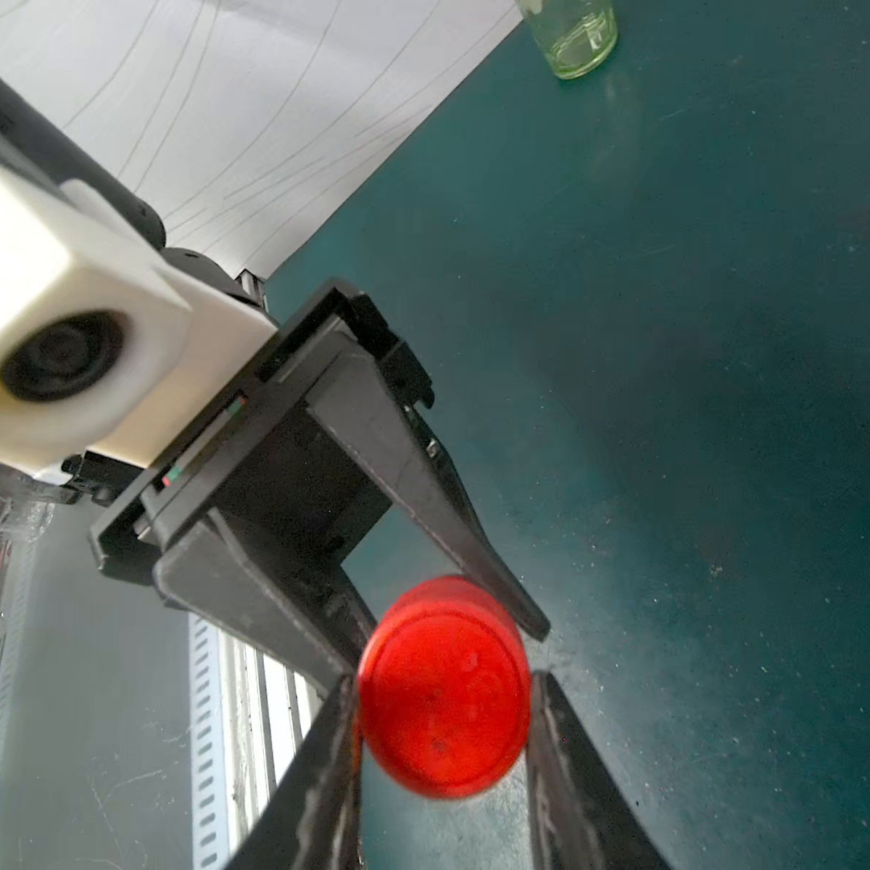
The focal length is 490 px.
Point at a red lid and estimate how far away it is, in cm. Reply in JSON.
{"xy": [444, 686], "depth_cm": 8.6}
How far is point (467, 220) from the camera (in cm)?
45.0
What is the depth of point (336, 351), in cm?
14.2
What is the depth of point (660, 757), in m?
0.232
